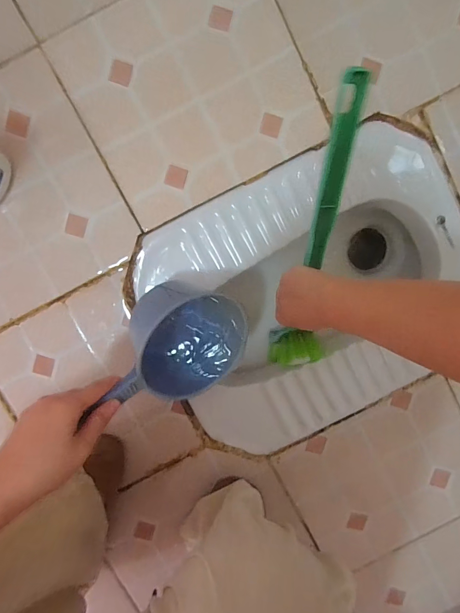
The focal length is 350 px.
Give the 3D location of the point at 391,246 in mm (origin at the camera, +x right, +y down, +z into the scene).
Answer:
(309, -115, 671)

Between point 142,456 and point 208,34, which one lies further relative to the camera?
point 142,456

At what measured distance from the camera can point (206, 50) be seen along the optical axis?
46.2 cm

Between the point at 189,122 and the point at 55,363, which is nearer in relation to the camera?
the point at 189,122

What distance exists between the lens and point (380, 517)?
574mm

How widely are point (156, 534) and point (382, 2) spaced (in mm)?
828

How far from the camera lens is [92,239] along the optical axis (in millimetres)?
505

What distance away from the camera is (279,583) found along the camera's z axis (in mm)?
227

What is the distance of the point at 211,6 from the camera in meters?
0.455

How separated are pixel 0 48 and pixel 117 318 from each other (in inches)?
15.04

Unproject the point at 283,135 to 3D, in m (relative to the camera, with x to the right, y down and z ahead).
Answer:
(0.074, -0.235, 0.481)

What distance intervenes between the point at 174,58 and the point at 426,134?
360 millimetres

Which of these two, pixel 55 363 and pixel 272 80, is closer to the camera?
pixel 272 80

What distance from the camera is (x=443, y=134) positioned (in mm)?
485

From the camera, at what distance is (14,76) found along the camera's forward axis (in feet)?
1.535

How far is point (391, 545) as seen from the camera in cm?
58.0

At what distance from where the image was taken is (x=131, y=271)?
513mm

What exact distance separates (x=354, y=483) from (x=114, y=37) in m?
0.730

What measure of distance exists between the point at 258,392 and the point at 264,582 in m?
0.328

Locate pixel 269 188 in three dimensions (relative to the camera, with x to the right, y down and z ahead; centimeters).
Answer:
(5.5, -16.6, 49.4)

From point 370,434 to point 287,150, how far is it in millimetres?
448
